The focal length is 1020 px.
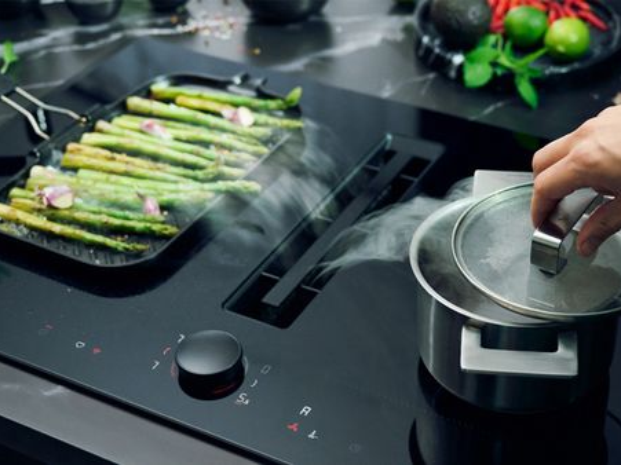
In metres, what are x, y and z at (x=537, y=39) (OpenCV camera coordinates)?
(0.36, -0.31, 1.64)

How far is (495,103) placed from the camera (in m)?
1.60

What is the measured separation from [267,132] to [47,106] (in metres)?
0.34

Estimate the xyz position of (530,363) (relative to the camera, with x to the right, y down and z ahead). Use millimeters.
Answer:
(192, 114, 892)

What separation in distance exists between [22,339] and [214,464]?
295mm

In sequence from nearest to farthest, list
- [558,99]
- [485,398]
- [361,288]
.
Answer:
[485,398], [361,288], [558,99]

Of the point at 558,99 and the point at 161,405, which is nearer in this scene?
the point at 161,405

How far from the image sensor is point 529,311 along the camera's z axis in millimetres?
890

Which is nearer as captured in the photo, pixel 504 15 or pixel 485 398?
pixel 485 398

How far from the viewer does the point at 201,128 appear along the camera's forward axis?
1.50 m

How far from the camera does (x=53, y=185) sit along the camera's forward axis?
1.36 m

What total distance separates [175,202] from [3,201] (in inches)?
9.1

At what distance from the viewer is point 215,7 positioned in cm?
193

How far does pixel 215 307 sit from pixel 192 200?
21 centimetres

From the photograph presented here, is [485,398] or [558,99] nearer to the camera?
[485,398]

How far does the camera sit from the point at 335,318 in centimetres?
116

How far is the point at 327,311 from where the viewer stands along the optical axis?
117 cm

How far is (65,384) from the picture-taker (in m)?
1.09

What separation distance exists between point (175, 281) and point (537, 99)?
68cm

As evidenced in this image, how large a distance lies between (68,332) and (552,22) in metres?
0.95

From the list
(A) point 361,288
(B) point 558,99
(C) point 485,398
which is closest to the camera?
(C) point 485,398

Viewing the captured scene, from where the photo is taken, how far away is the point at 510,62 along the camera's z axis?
63.0 inches

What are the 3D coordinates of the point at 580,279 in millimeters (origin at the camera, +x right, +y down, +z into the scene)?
(255, 45, 969)
